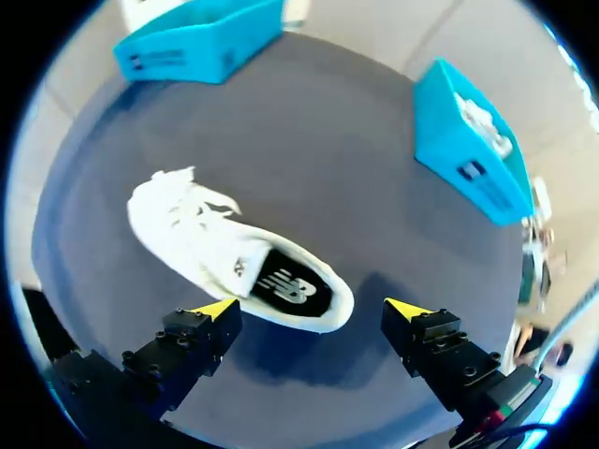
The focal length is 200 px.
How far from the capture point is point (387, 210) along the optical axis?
29.6 centimetres

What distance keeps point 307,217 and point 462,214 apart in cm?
34.7

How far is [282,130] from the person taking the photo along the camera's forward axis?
0.282 m

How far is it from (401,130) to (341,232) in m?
0.262

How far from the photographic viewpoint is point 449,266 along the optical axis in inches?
12.19

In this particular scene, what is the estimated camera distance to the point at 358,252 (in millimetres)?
274

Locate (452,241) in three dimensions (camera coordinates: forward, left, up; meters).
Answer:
(0.321, -0.278, -0.023)

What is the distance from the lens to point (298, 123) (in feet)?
0.953

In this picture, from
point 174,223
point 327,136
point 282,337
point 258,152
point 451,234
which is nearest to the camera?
point 174,223

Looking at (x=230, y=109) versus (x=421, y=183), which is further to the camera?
(x=421, y=183)

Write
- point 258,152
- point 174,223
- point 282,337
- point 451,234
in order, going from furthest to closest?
point 451,234, point 258,152, point 282,337, point 174,223

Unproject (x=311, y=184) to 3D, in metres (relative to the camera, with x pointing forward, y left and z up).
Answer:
(0.276, 0.002, 0.065)

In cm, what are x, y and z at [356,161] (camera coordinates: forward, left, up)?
(30.0, -7.0, 11.1)

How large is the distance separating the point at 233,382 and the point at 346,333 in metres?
0.183

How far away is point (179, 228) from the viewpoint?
0.164 metres

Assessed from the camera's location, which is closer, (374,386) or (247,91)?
(374,386)

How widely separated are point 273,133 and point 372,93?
25.9 cm

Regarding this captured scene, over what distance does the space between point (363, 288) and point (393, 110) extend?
37.1 cm

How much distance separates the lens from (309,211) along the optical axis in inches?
10.59

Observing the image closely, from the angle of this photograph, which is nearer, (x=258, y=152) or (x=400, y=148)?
(x=258, y=152)

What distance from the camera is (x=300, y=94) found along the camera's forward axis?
0.305m

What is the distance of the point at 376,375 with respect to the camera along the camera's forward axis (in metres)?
0.246

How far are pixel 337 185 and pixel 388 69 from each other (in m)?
0.448
